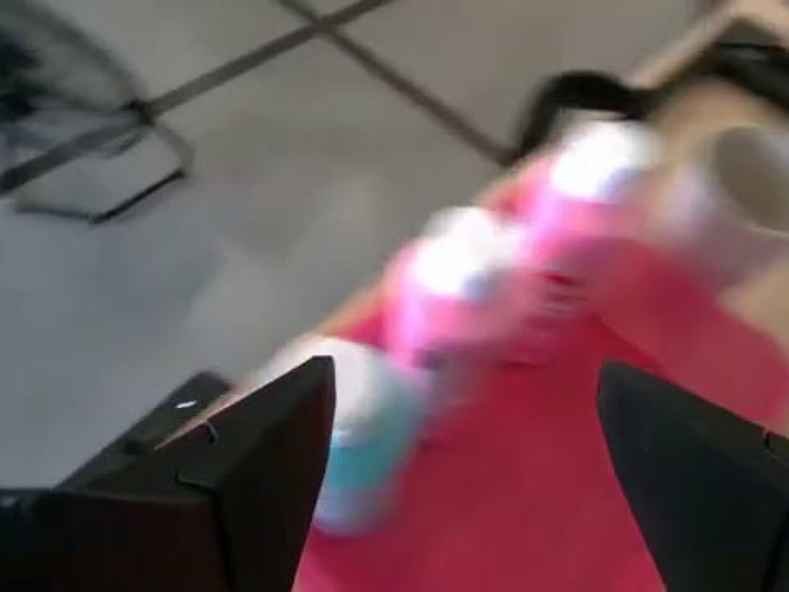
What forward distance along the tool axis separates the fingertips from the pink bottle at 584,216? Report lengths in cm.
12.1cm
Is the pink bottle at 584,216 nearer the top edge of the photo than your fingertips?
yes
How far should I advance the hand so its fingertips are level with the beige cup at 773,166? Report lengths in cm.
22.0cm
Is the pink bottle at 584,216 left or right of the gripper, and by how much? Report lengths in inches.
2.2in right
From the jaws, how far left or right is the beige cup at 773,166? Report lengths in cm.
19.5cm right
